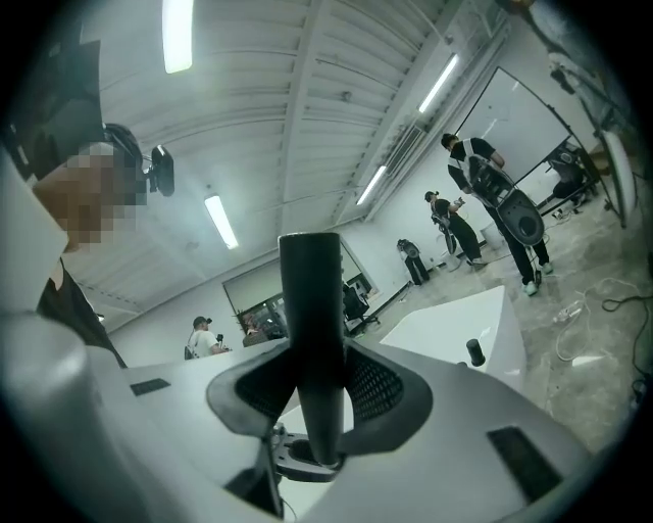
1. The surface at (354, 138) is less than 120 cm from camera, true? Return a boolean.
false
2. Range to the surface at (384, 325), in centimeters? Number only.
275.0
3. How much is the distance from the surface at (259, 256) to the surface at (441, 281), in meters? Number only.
4.105
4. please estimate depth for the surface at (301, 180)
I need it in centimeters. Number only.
234.3
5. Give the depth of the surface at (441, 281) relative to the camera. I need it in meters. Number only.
2.725
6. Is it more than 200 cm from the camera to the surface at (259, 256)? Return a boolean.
true
